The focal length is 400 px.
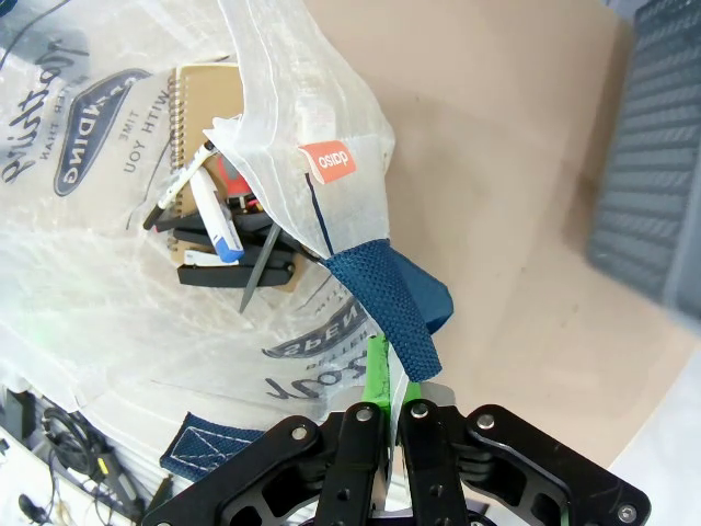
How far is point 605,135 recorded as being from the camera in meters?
0.338

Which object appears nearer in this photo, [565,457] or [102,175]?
[565,457]

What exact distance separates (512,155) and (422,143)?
90mm

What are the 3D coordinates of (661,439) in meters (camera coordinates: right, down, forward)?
(0.475, 0.260, 0.435)

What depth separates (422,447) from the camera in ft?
0.299

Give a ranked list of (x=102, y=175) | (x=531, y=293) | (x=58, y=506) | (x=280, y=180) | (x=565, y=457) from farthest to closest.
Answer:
(x=58, y=506) → (x=531, y=293) → (x=102, y=175) → (x=280, y=180) → (x=565, y=457)

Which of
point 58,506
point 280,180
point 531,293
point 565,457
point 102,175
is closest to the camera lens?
point 565,457

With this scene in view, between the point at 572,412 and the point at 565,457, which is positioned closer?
the point at 565,457

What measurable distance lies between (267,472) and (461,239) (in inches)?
12.87

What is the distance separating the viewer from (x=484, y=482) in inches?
3.83

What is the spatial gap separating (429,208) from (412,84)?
12.0 centimetres

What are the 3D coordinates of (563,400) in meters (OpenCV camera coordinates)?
(0.261, 0.160, 0.423)

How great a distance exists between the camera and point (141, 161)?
1.082 ft

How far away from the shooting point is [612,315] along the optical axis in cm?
39.0

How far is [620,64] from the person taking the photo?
314 mm

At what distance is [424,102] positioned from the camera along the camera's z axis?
344 mm

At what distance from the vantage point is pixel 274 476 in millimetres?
89

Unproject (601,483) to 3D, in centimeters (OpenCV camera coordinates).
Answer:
(5.8, 4.9, 7.0)

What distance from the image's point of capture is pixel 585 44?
313 mm

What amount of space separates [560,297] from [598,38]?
0.287 meters

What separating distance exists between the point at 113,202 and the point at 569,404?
0.558 meters

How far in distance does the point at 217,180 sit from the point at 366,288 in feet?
0.853

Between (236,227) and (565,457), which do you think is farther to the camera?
(236,227)
